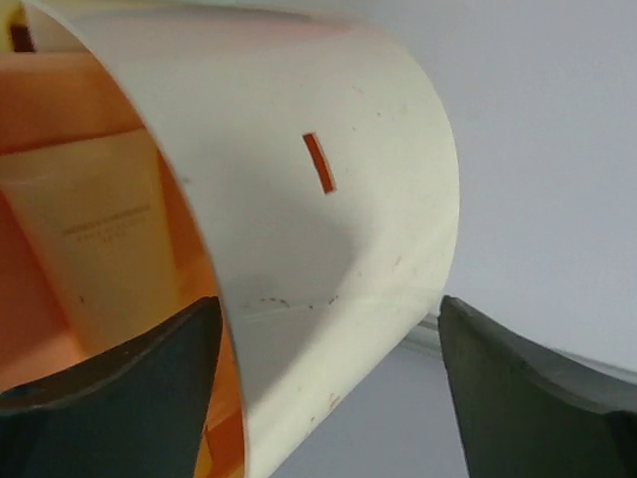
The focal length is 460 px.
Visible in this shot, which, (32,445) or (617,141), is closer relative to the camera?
(32,445)

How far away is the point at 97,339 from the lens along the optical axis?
6.36 inches

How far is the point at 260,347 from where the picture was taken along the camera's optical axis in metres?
0.149

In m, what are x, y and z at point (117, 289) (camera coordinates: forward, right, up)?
(0.163, -0.070, -0.018)

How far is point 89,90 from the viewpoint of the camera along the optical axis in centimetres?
15.4

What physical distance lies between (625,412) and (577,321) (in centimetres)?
40.7

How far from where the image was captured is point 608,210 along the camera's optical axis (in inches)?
13.66

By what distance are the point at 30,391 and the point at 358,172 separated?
0.136m

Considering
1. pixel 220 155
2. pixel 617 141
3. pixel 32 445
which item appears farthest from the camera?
pixel 617 141

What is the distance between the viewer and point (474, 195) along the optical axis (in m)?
0.405

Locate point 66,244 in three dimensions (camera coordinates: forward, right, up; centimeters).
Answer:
(15.1, -8.1, -0.2)

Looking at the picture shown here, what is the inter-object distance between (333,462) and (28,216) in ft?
1.069

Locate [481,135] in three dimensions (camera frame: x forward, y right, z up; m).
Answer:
(0.374, 0.133, 0.085)

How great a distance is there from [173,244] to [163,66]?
7.2 centimetres

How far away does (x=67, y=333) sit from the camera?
15.8 centimetres

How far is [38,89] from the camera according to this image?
14.1 cm

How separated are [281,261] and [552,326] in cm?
36.4

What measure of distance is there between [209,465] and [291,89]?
16.2 cm

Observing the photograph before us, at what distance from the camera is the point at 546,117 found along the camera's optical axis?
0.341 meters

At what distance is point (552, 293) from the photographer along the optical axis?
408mm

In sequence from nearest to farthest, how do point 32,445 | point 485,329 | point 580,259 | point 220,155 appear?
point 32,445 < point 485,329 < point 220,155 < point 580,259

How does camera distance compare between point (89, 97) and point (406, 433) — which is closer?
point (89, 97)

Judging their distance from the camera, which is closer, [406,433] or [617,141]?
[617,141]
